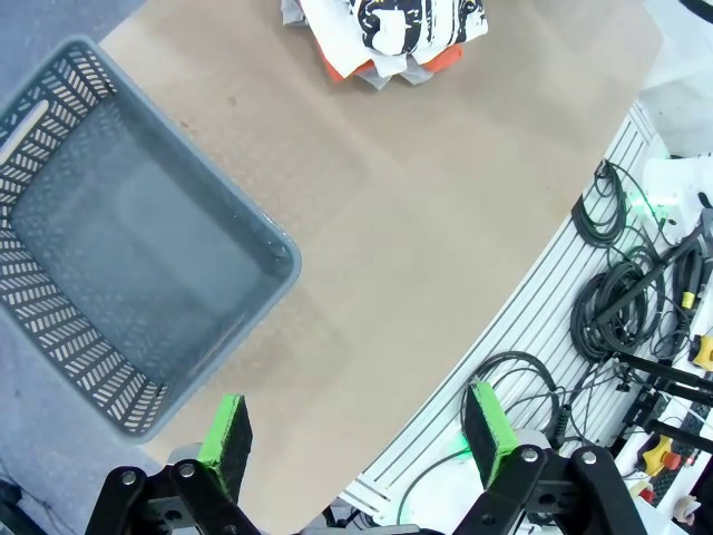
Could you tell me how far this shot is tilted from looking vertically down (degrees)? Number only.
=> 14
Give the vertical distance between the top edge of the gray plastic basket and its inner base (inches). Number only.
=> 4.8
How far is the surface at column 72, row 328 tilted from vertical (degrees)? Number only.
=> 2
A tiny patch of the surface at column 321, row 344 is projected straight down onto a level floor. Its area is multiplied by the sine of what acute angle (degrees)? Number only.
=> 90
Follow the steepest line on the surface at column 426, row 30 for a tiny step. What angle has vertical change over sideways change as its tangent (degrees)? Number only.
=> 52
